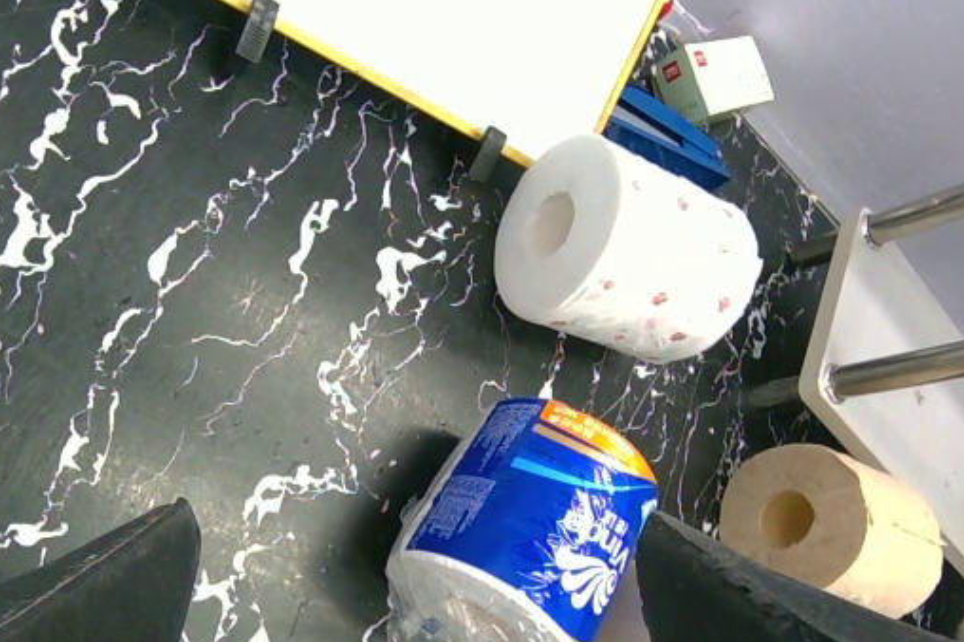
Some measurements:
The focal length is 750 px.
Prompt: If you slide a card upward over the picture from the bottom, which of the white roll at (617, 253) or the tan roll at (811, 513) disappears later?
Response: the white roll

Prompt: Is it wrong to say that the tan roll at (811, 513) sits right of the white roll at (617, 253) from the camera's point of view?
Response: no

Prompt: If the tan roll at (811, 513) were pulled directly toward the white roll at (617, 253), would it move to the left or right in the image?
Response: left

